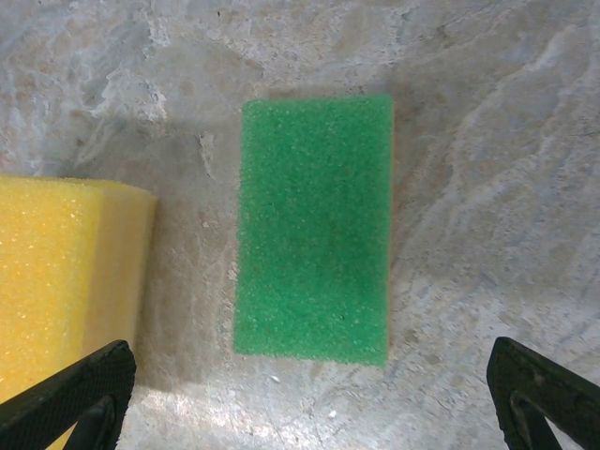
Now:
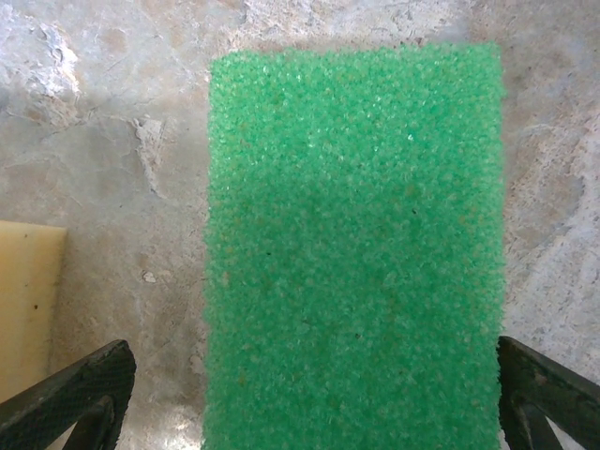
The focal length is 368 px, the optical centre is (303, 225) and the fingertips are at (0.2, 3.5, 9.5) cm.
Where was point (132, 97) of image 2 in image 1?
[197, 121]
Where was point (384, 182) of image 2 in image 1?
[330, 165]
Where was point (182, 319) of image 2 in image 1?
[223, 248]
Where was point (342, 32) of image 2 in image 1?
[317, 83]
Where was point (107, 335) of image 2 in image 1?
[180, 258]
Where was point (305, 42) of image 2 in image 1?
[295, 89]
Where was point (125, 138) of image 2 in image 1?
[192, 144]
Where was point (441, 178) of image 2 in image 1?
[359, 163]
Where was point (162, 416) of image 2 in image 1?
[212, 305]
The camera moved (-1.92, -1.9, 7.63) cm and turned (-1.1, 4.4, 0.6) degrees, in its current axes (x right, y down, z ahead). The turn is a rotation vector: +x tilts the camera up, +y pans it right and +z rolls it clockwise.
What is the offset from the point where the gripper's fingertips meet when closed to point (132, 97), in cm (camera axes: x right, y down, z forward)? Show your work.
Match in image 1: (197, 121)
Lens distortion: small
Corrected for the turn = (197, 121) rotated by (1.1, -4.4, -0.6) degrees = (164, 112)
Shift in x = 164 - 132 = 32 px
Pixels from centre = 164 - 303 = -139 px
Depth = (focal length * move right - pixels from centre * move ahead) / shift = (368 * (-1.92) - (-139) * 7.63) / 32 = (-706.56 - (-1060.57)) / 32 = 354.01 / 32 = 11.1 cm
Right of the camera = (x - centre x) * depth / focal length = (132 - 303) * 11.1 / 368 = -5.2 cm
Down from the camera = (y - centre y) * depth / focal length = (97 - 225) * 11.1 / 368 = -3.9 cm
Offset = (right, down, depth) - fingertips = (-5.2, -3.9, 11.1) - (0.2, 3.5, 9.5) = (-5.4, -7.4, 1.6) cm
Between the fingers? no
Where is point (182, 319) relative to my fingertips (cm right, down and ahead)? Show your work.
Match in image 1: (223, 248)
Lens distortion: small
Corrected for the turn = (223, 248) rotated by (1.1, -4.4, -0.6) degrees = (193, 242)
Shift in y = 242 - 319 = -77 px
Pixels from centre = 242 - 225 = 17 px
Depth = (focal length * move down - pixels from centre * move ahead) / shift = (368 * (-1.9) - 17 * 7.63) / (-77) = (-699.2 - 129.71) / (-77) = -828.91 / (-77) = 10.8 cm
Right of the camera = (x - centre x) * depth / focal length = (182 - 303) * 10.8 / 368 = -3.6 cm
Down from the camera = (y - centre y) * depth / focal length = (319 - 225) * 10.8 / 368 = 2.8 cm
Offset = (right, down, depth) - fingertips = (-3.6, 2.8, 10.8) - (0.2, 3.5, 9.5) = (-3.8, -0.7, 1.3) cm
Between the fingers? maybe
